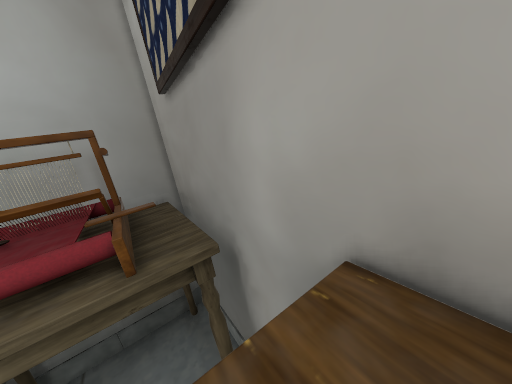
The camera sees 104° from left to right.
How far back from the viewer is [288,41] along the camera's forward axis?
26.3 cm

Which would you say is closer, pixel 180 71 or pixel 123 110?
pixel 180 71

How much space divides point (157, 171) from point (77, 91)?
46.1cm

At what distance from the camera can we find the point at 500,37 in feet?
0.430

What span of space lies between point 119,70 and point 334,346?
49.78 inches

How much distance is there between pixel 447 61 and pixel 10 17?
1.335 meters

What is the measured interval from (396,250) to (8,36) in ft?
4.488

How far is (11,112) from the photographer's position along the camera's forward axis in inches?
30.54

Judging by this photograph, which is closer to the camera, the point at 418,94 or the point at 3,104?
the point at 418,94

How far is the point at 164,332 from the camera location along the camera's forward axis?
3.785ft

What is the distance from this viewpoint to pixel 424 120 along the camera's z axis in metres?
0.175

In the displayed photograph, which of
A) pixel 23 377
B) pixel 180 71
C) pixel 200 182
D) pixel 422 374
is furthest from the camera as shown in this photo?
pixel 23 377

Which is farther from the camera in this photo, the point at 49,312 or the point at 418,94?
the point at 49,312

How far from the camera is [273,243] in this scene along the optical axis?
44.8 cm

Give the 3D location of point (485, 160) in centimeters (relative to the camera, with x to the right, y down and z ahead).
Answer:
(17.5, -2.4, 15.2)

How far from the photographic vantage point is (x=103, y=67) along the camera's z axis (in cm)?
91.0

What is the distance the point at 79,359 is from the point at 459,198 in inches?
61.60

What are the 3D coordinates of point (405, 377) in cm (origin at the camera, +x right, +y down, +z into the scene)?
(10.7, 13.3, 14.3)

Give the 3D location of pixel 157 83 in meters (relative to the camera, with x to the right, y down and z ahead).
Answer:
(-0.365, -0.402, 0.741)

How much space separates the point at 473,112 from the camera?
15.0 cm

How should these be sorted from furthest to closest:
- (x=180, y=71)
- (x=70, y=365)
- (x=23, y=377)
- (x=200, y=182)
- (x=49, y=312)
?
1. (x=70, y=365)
2. (x=23, y=377)
3. (x=200, y=182)
4. (x=180, y=71)
5. (x=49, y=312)

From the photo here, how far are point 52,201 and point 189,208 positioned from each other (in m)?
0.539

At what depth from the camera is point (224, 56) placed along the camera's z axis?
1.281 feet
